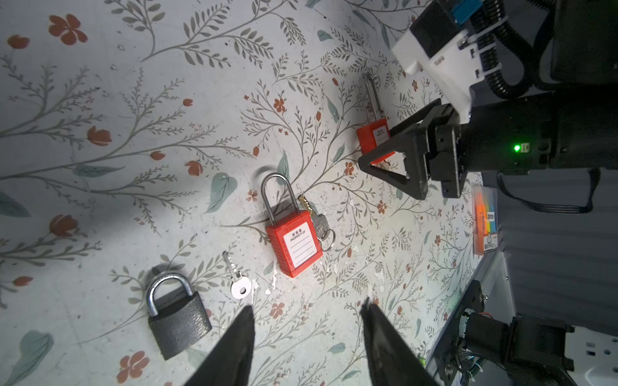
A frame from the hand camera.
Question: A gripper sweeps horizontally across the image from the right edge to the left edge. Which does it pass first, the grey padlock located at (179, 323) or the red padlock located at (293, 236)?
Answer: the red padlock

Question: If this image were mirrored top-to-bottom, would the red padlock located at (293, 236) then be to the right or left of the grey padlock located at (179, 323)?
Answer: right

